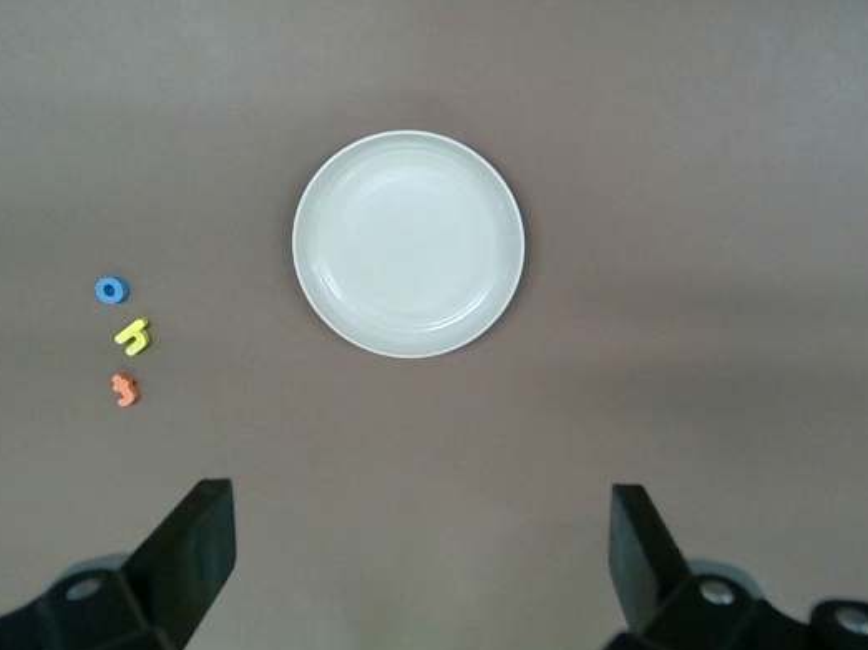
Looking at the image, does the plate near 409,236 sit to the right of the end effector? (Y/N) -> N
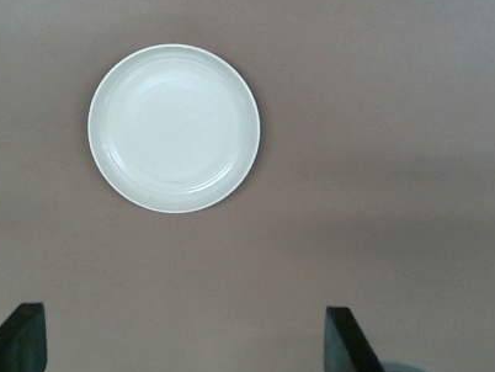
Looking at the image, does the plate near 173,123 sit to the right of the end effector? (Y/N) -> N
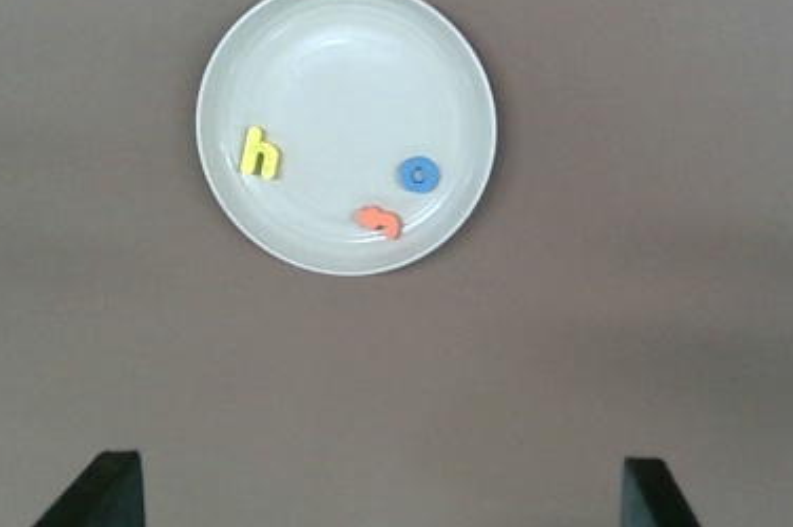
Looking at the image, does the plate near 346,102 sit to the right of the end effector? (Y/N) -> N
